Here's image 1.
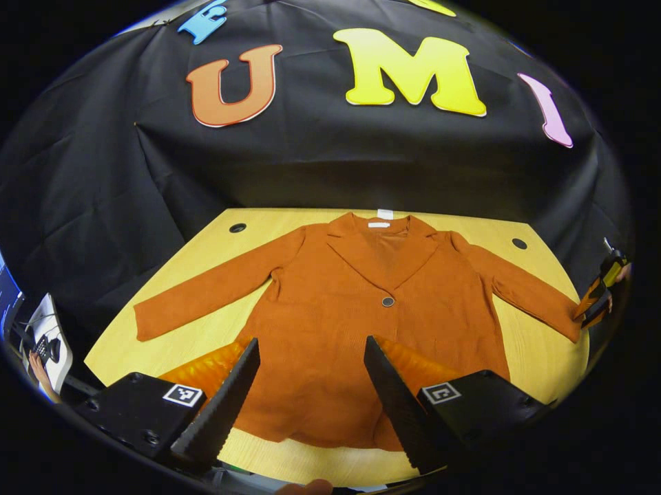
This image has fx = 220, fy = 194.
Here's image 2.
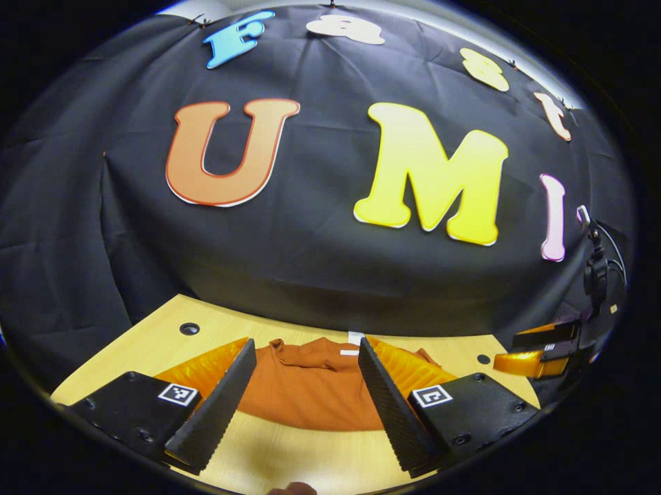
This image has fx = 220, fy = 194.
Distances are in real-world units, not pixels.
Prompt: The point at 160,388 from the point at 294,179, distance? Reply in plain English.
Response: About 0.374 m.

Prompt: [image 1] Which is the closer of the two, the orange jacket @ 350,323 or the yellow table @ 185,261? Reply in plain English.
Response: The orange jacket is nearer the lens.

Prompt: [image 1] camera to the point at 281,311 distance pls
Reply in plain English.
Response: I'd say 0.348 m.

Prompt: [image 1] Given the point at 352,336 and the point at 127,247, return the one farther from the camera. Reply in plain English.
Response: The point at 127,247 is deeper.

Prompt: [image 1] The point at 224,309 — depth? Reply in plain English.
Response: 0.355 m from the camera.

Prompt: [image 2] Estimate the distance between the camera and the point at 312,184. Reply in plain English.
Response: I'd say 0.369 m.

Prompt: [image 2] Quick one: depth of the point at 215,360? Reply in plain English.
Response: Close to 0.106 m.

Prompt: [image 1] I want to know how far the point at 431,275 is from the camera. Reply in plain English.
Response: Around 0.386 m.

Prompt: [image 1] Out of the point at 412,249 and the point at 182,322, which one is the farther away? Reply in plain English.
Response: The point at 412,249, it's more distant.

